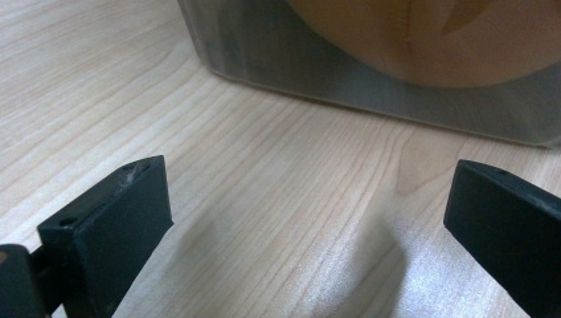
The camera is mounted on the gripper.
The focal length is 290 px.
<question>How far back from the lens is the surface at (258, 31) in mm?</question>
<answer>I'd estimate 109 mm.</answer>
<question>Say the depth of the surface at (420, 244). Answer in mm.</question>
<answer>That's 111 mm.</answer>
<question>How far is the surface at (425, 15) from where the picture was taken in mm?</question>
<answer>Depth: 90 mm.</answer>
